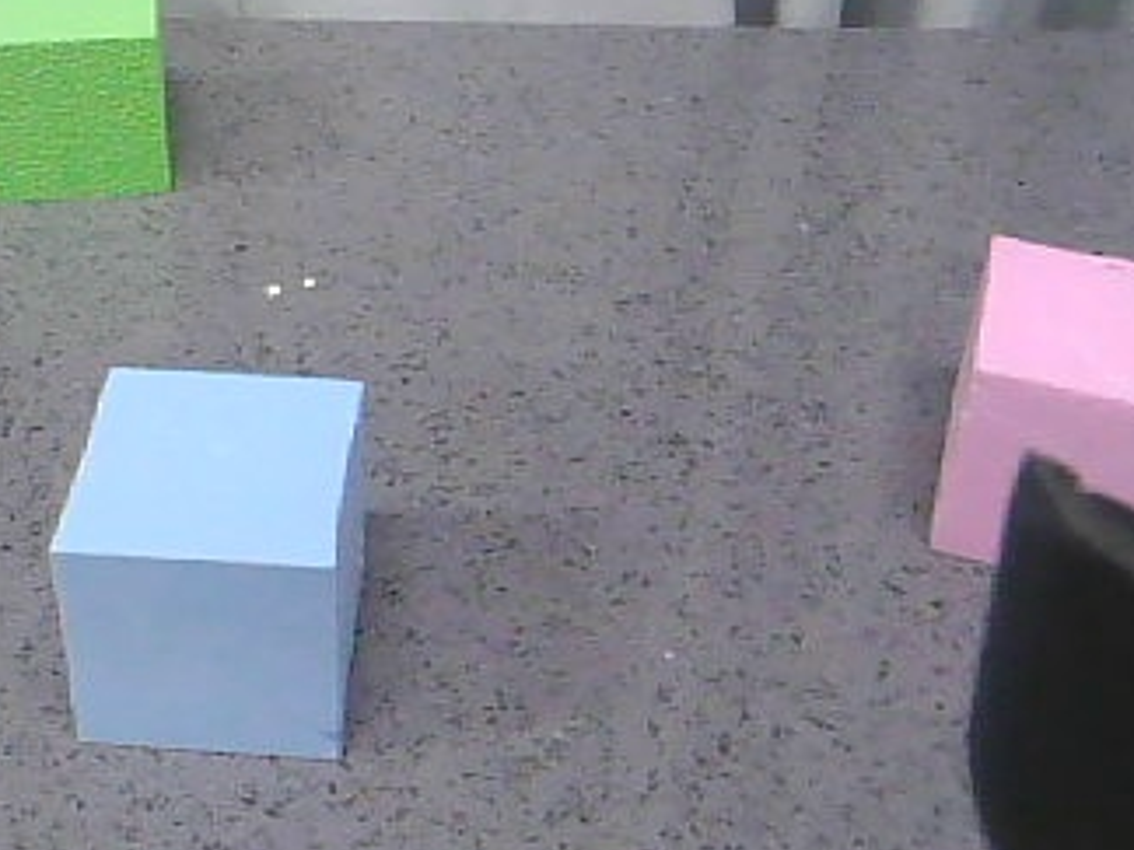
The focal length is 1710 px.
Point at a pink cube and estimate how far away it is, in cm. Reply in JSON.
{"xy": [1118, 369], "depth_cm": 40.2}
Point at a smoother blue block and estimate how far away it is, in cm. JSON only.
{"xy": [215, 515], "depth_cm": 36.4}
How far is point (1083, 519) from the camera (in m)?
0.095
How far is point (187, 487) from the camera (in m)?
0.371
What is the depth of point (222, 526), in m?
0.361
